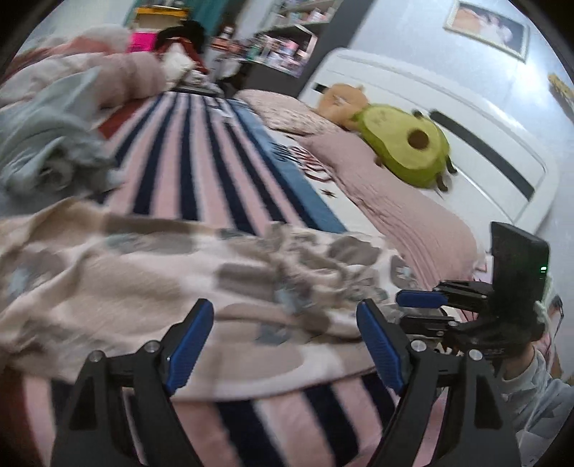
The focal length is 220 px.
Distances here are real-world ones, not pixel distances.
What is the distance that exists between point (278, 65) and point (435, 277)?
5.022 ft

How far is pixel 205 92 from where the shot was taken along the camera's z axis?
139.4cm

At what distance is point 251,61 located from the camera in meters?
1.058

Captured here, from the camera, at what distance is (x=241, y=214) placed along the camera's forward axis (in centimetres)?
31.7

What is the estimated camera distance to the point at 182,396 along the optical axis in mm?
119

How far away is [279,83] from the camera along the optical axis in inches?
46.25

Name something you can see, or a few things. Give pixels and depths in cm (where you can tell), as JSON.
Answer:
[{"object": "avocado plush", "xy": [406, 147], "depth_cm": 60.0}, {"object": "white headboard", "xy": [484, 143]}, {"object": "pink quilt", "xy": [118, 72]}]

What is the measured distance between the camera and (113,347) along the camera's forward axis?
0.112 metres

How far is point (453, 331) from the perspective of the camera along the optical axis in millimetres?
128

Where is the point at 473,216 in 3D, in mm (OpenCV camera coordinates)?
(659, -90, 557)

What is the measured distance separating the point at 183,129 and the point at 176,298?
521 millimetres

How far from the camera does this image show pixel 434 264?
13.98 inches

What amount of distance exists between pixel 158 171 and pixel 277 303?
29.6cm

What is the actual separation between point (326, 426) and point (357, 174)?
55.7 centimetres

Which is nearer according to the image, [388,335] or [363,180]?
[388,335]

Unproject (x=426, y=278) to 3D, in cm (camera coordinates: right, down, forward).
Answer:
(26.8, 6.9, 35.3)

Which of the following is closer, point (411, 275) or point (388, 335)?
point (388, 335)

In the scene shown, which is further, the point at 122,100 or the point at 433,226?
the point at 122,100
